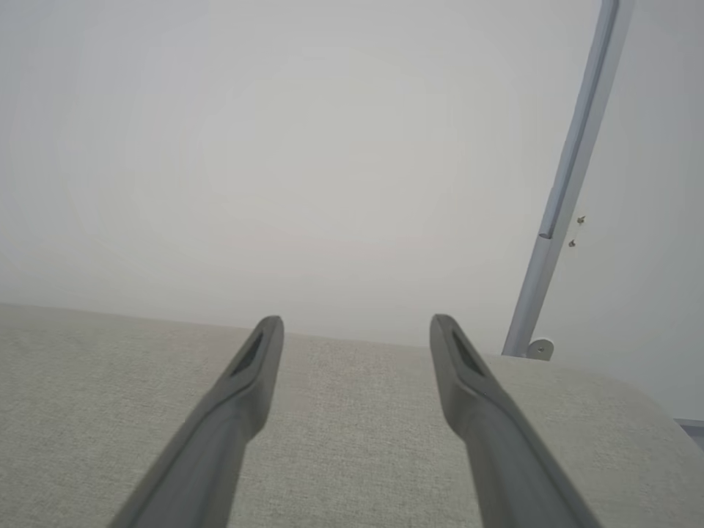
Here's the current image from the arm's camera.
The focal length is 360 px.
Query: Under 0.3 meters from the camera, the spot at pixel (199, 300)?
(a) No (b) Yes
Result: a
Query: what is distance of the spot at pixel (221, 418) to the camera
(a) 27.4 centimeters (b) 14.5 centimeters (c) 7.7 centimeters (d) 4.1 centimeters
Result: c
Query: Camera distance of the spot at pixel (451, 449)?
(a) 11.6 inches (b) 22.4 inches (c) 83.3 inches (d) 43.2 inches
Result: a
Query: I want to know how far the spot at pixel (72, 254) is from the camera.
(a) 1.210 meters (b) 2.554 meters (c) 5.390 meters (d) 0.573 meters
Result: d
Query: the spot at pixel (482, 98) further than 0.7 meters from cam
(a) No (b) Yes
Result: a
